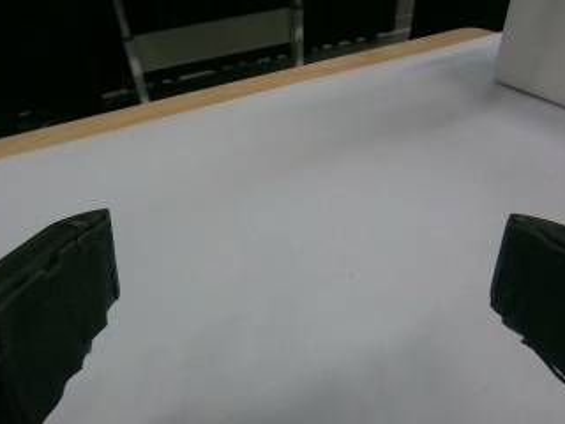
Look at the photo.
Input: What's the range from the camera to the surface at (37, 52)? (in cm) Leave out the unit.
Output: 148.5
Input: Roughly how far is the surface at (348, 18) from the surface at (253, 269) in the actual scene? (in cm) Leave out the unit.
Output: 256.1
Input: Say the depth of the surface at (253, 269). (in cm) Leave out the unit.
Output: 22.6
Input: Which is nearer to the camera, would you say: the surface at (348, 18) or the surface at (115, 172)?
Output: surface at (115, 172)
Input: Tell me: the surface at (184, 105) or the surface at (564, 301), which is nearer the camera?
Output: surface at (564, 301)
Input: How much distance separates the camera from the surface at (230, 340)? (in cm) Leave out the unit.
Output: 19.0
